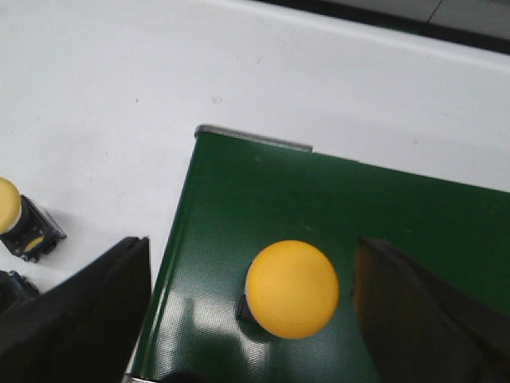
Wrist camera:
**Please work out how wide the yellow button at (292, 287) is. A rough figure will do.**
39 millimeters

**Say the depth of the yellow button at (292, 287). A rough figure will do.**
161 millimeters

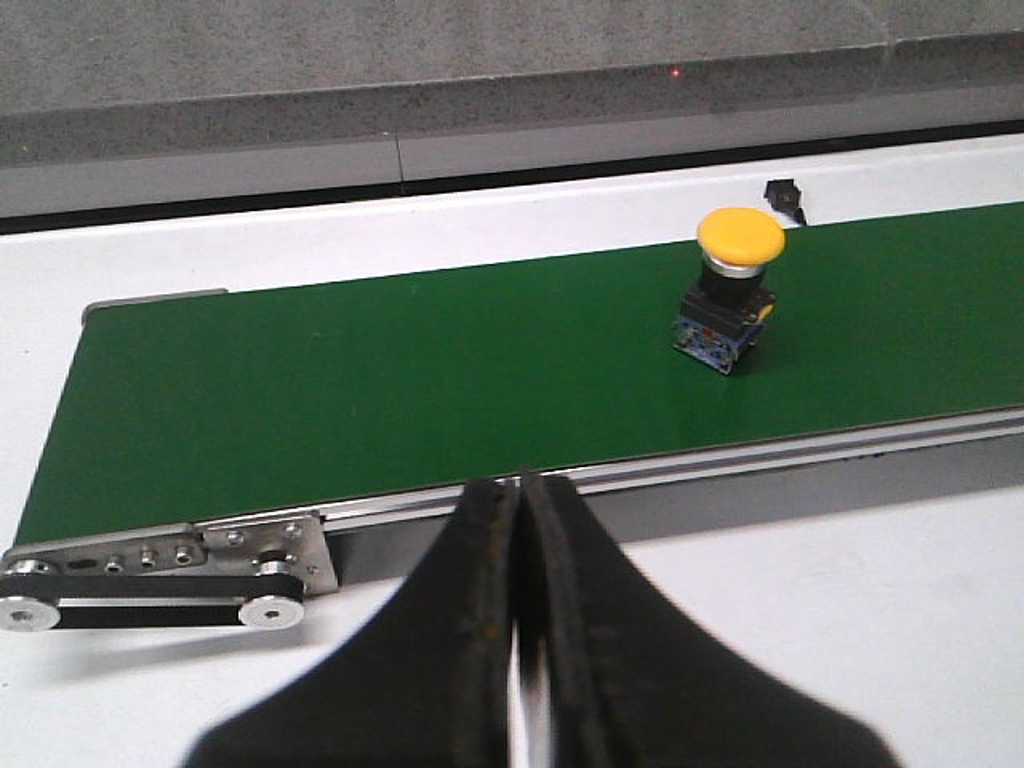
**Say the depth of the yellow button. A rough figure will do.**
337 millimeters

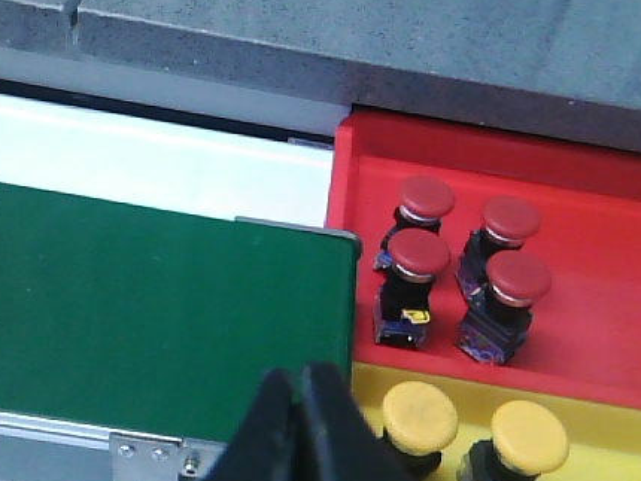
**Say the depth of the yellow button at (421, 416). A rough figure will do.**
359 millimeters

